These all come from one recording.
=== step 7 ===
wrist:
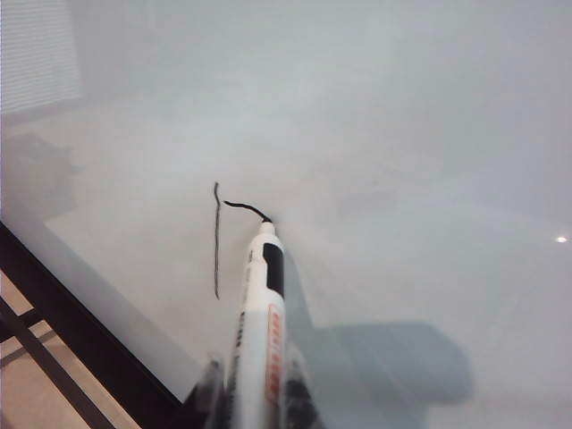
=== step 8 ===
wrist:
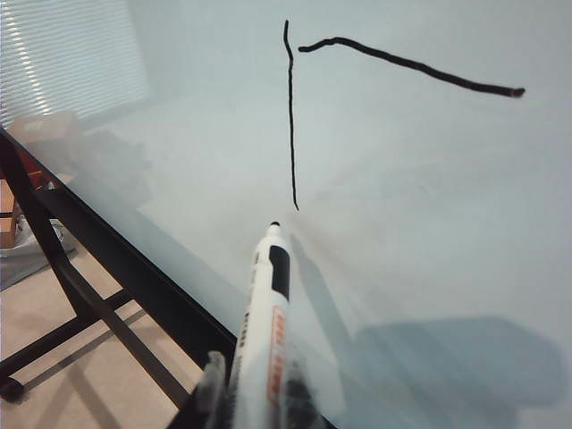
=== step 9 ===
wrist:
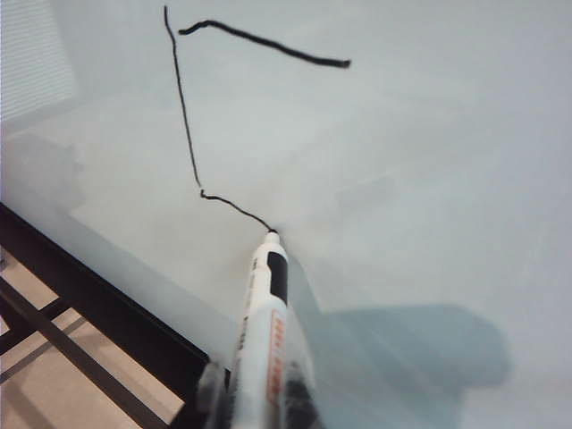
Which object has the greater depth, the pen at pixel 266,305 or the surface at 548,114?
the pen at pixel 266,305

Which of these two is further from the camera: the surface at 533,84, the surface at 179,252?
the surface at 179,252

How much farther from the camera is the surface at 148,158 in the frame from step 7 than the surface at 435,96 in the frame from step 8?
12.3 centimetres

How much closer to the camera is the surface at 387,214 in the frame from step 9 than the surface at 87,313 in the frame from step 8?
105.8 centimetres

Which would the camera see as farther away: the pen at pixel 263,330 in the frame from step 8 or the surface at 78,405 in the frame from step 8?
the surface at 78,405 in the frame from step 8

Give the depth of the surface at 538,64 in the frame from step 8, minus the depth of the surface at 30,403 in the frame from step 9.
-93.2 centimetres

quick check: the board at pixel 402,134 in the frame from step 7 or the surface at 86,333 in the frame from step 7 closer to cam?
the board at pixel 402,134 in the frame from step 7

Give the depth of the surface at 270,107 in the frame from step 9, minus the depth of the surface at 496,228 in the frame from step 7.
2.9 centimetres

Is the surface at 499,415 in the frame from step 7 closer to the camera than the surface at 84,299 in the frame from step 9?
yes

